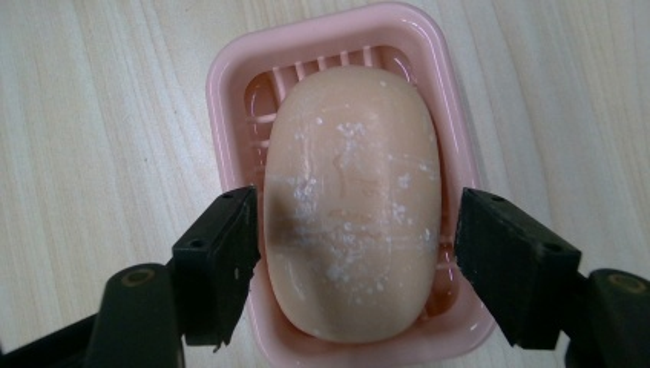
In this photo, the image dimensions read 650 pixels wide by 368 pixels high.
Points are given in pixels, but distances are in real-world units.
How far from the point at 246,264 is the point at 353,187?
3.6 cm

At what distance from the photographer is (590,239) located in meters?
0.133

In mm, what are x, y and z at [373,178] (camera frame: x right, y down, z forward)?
(14, -2, 95)

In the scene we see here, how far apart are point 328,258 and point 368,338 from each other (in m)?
0.029

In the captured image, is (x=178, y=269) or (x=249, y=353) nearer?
(x=178, y=269)

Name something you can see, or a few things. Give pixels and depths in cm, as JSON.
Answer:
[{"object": "pink soap dish", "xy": [223, 75], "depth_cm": 11.1}]

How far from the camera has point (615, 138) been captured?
0.134 meters

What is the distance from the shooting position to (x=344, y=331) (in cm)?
10.1

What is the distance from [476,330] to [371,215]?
0.165 feet

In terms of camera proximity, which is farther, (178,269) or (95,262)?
(95,262)

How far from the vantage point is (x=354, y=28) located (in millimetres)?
109

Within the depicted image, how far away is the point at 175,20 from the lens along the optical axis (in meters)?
0.150

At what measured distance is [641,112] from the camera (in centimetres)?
13.3

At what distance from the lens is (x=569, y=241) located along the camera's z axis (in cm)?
13.4

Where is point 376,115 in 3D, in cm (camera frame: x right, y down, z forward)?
(1.5, -2.0, 9.7)

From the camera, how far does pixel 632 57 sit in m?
0.134

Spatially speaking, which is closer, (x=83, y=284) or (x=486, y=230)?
(x=486, y=230)

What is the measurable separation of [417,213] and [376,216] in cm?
1.2
